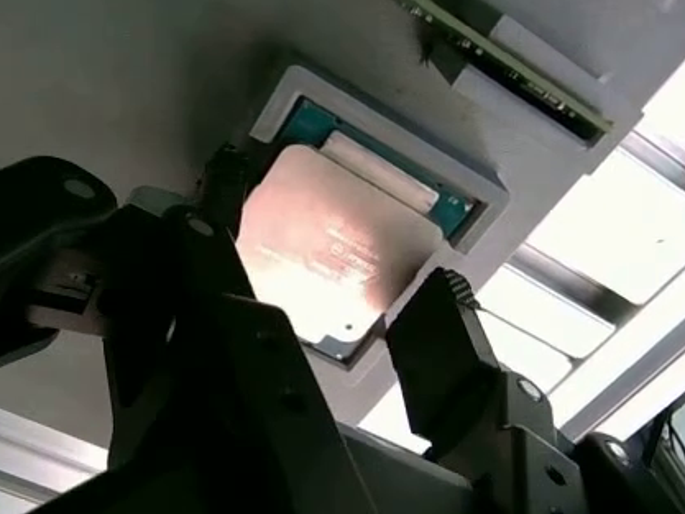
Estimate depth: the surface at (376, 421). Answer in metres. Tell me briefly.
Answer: Relative to the camera, the surface at (376, 421) sits at a depth of 0.206 metres.
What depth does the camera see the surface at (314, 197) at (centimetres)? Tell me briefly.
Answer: The camera sees the surface at (314, 197) at a depth of 14.2 centimetres.
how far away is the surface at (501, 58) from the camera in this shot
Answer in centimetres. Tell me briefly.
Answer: Seen from the camera, the surface at (501, 58) lies at a depth of 11.6 centimetres.
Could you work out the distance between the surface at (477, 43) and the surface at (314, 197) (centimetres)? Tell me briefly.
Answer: The surface at (477, 43) and the surface at (314, 197) sit about 4.6 centimetres from each other.
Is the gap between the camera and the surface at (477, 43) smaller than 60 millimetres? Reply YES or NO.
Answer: NO.
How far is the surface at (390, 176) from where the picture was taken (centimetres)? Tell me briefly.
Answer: The surface at (390, 176) lies at roughly 14.2 centimetres from the camera.
